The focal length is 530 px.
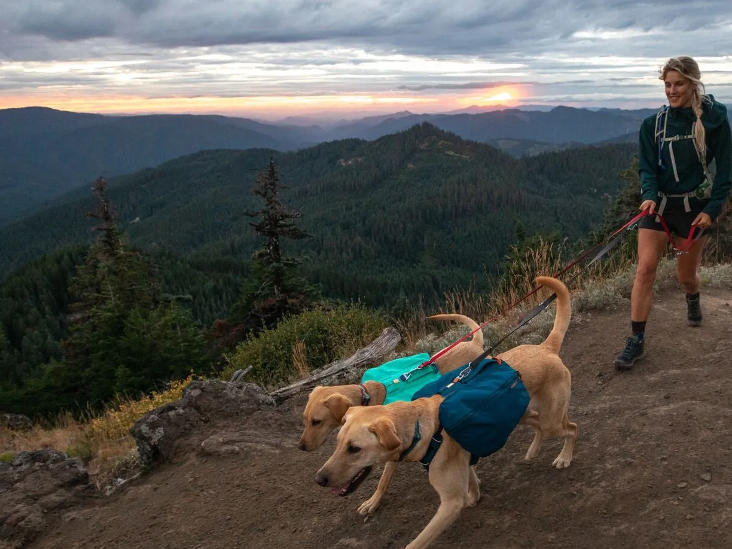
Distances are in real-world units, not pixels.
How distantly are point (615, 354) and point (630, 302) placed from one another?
1665 millimetres

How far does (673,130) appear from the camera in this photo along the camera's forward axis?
4117 millimetres

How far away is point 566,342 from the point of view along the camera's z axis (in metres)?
5.86

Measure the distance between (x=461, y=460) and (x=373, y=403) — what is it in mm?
1085

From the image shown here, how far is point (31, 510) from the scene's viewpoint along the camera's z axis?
4.42 meters

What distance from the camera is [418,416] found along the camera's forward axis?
2947 mm

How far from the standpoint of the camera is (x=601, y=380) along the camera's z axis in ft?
16.0

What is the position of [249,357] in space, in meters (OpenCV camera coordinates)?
(-2.26, 1.67, 10.88)

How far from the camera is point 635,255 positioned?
10.6m

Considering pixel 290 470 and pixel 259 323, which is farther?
pixel 259 323

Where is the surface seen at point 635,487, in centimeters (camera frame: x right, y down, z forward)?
(163, 129, 304)

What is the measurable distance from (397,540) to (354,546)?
0.28m

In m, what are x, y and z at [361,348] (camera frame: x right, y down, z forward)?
(-0.04, 1.15, 8.27)

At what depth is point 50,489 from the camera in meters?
4.68

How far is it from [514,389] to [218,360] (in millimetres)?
20400

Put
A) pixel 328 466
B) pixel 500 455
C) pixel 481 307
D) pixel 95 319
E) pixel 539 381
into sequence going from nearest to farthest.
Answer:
pixel 328 466, pixel 539 381, pixel 500 455, pixel 481 307, pixel 95 319

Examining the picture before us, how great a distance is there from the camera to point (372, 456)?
2.78 metres

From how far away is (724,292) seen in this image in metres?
6.36

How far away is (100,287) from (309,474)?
28.3 m

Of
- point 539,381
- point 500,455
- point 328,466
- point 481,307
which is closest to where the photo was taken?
point 328,466

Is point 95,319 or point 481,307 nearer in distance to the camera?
point 481,307

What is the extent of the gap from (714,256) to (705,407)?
6908 millimetres

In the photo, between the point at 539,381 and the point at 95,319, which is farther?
the point at 95,319
